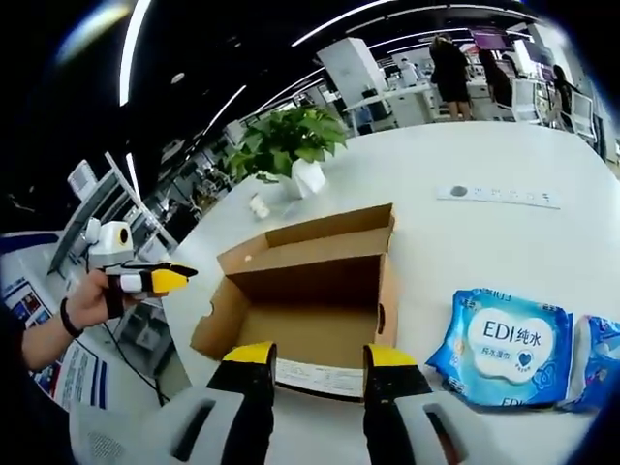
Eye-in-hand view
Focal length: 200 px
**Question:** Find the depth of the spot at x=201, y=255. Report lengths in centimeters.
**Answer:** around 81.0 cm

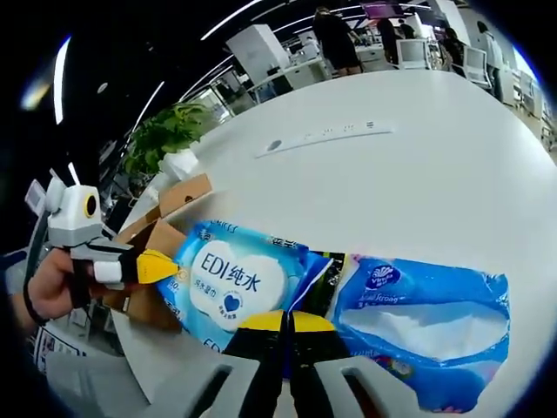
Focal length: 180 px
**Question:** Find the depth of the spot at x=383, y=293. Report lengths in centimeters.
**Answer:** around 8.2 cm

